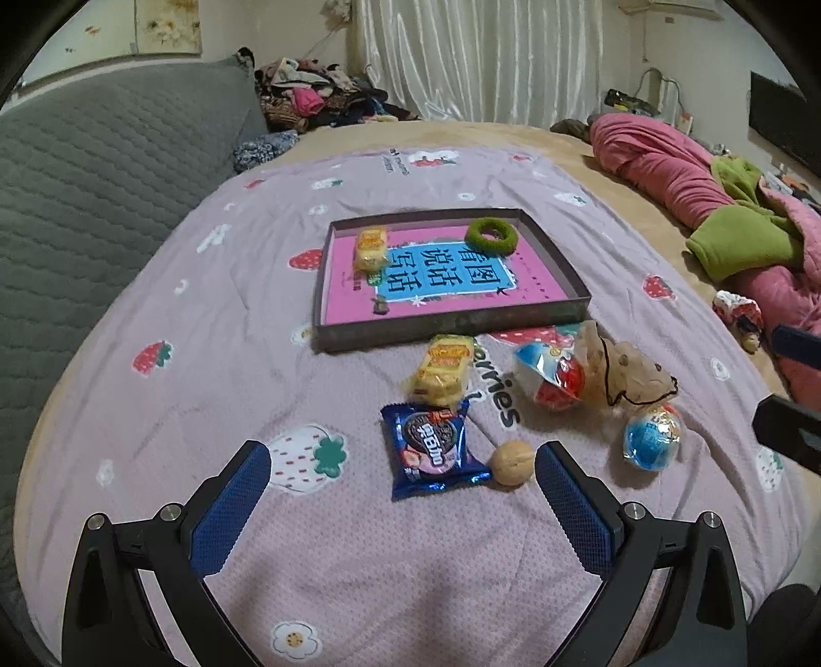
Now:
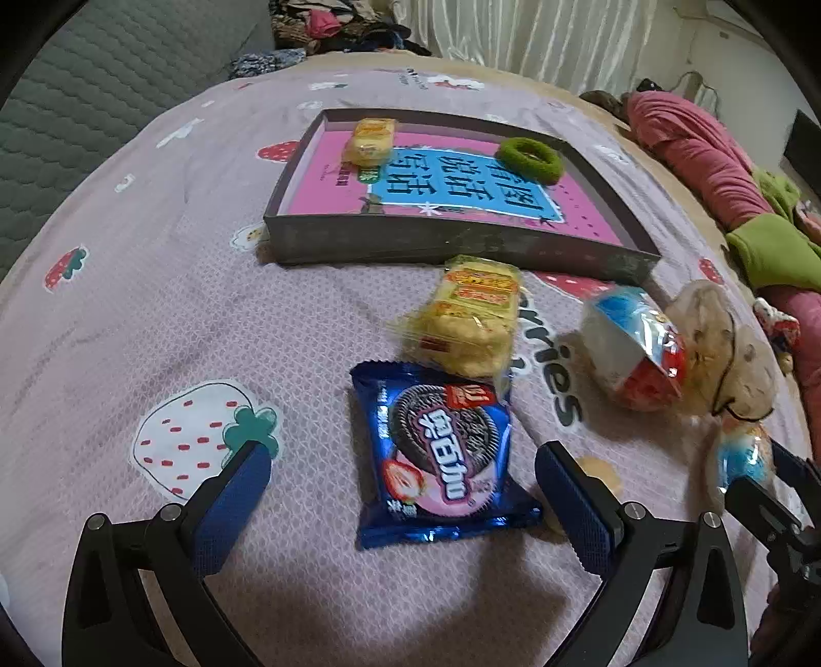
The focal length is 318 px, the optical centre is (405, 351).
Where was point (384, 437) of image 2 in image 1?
[400, 439]
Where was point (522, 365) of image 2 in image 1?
[479, 395]
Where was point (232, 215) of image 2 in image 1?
[286, 319]
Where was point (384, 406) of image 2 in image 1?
[399, 425]
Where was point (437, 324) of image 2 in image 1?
[421, 381]
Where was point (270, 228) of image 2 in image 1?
[317, 330]
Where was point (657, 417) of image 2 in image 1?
[578, 414]
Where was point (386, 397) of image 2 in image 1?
[400, 420]
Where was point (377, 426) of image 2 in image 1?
[396, 435]
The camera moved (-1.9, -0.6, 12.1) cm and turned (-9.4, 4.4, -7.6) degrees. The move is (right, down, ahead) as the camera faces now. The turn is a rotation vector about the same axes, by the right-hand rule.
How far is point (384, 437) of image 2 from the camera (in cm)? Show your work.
Match in image 1: (400, 439)
Lens distortion: small
With the camera's turn undone = (400, 439) rotated by (9.4, -4.4, 7.6) degrees = (368, 382)
Shift in y = 382 - 437 = -55 px
Pixels from centre = 382 - 351 = 31 px
Depth = (focal length * move down - pixels from centre * move ahead) / shift = (318 * (-0.6) - 31 * 12.1) / (-55) = (-190.8 - 375.1) / (-55) = -565.9 / (-55) = 10.3 cm
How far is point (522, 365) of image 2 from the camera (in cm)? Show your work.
Match in image 1: (479, 395)
Lens distortion: small
With the camera's turn undone = (479, 395) rotated by (9.4, -4.4, 7.6) degrees = (450, 350)
Shift in x = 450 - 522 = -72 px
Pixels from centre = 450 - 405 = 45 px
Depth = (focal length * move right - pixels from centre * move ahead) / shift = (318 * (-1.9) - 45 * 12.1) / (-72) = (-604.2 - 544.5) / (-72) = -1148.7 / (-72) = 16.0 cm
